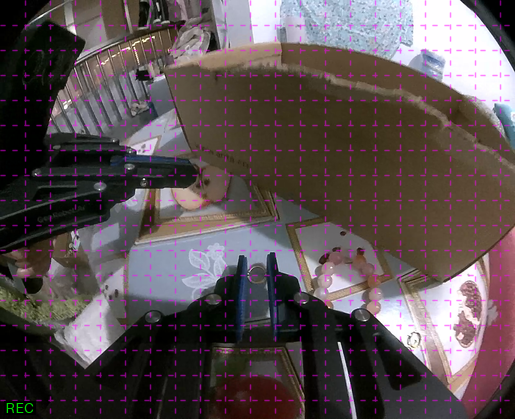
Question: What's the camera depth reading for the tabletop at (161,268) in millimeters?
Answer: 155 mm

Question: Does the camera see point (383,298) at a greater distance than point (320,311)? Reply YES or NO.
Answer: YES

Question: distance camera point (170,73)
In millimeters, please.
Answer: 134 mm

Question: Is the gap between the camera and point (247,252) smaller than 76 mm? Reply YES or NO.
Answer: NO

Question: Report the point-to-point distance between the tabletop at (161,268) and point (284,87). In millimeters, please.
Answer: 165 mm

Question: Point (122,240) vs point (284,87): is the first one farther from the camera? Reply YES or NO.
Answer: YES

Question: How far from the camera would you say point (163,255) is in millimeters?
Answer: 162 mm

